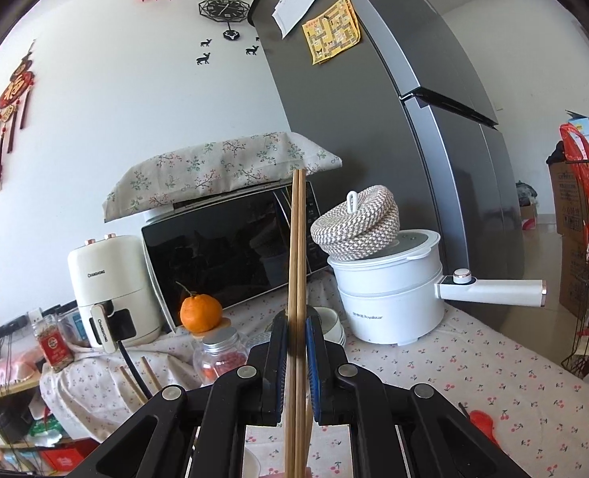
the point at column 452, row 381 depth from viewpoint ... 26.3 centimeters
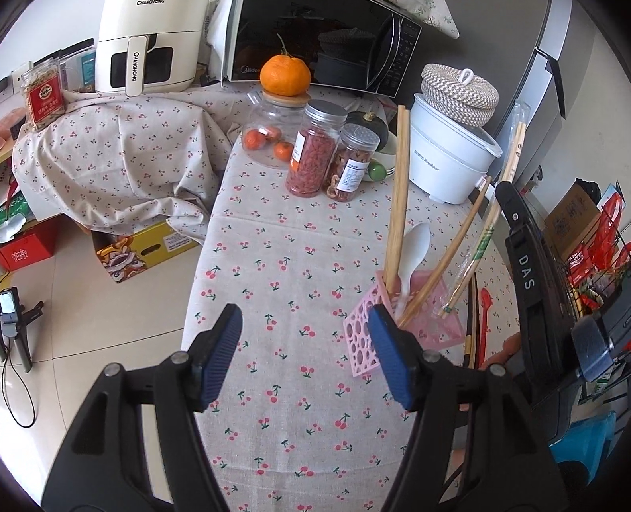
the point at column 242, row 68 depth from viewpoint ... 33.7 centimeters
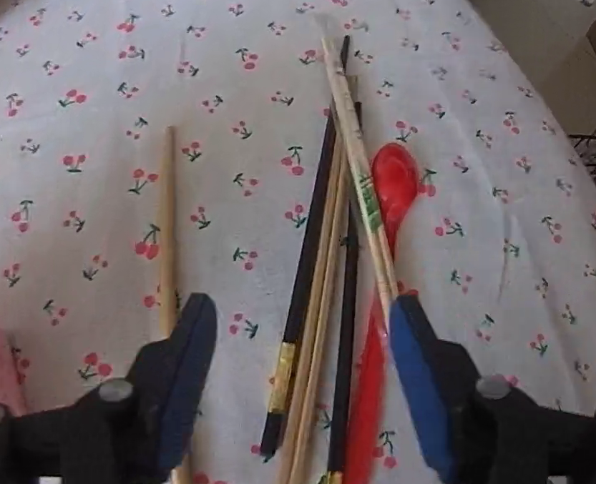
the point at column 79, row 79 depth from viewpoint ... 23.1 centimeters
